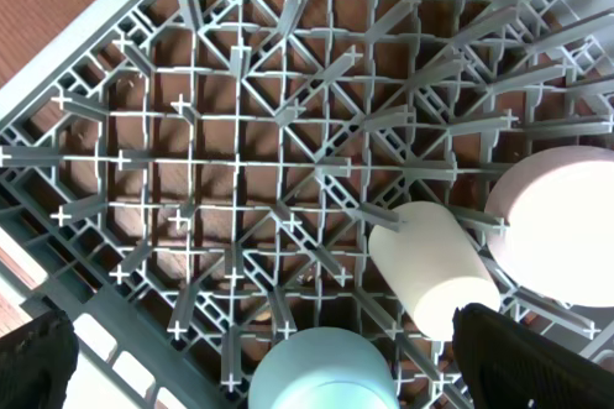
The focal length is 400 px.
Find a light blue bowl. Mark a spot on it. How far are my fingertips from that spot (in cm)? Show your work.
Where the fingertips would meet: at (254, 329), depth: about 9.5 cm
Light blue bowl: at (323, 371), depth: about 27.9 cm
Forward = object depth - fingertip depth = 27.9 - 9.5 = 18.4 cm
Right of the fingertips: about 4.6 cm
Down from the fingertips: about 9.5 cm
Straight-line distance = sqrt(forward^2 + right^2 + down^2) = sqrt(18.4^2 + 4.6^2 + 9.5^2) = 21.2 cm
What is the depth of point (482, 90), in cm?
35.1
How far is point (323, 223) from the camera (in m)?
0.347
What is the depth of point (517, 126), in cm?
36.2
